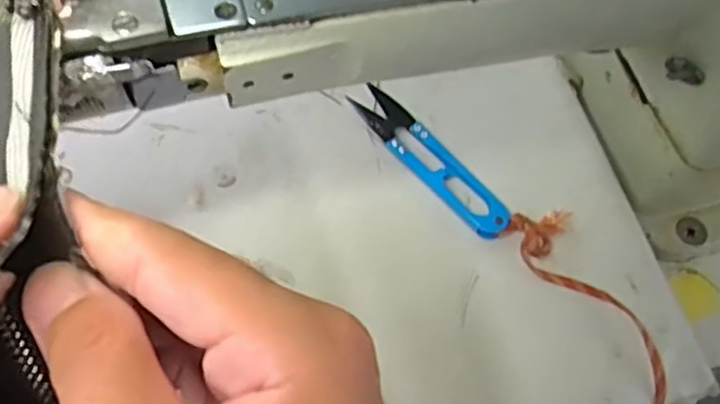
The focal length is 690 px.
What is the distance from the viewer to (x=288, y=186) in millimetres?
328

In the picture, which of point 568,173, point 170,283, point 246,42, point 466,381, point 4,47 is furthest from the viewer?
point 568,173

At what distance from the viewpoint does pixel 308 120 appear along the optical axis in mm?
343

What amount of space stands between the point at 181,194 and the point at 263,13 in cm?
14.2

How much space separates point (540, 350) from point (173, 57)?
19.2cm

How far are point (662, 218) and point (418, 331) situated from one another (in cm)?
13.8

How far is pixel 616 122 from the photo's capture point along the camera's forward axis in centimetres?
33.2

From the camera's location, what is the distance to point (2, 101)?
17.6cm

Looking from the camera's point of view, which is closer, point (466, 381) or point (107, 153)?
point (466, 381)

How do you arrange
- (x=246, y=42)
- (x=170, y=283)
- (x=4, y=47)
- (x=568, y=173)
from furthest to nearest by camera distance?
(x=568, y=173) → (x=246, y=42) → (x=4, y=47) → (x=170, y=283)

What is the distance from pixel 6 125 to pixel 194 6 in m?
0.061

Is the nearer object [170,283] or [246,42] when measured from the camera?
[170,283]

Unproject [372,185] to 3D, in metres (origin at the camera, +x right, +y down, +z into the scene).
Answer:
(0.006, -0.008, 0.329)

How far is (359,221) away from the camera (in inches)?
12.63

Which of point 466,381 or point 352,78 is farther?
point 466,381

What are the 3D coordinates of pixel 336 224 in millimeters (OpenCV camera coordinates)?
(-11, 11, 320)

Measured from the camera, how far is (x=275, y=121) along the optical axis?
0.342 meters

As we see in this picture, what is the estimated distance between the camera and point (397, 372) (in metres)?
0.292

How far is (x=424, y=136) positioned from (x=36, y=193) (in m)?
0.207

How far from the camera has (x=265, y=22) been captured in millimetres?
201

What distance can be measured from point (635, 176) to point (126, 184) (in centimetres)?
24.2

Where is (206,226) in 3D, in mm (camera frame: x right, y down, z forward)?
(-71, 11, 315)

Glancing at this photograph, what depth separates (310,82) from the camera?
0.224 metres
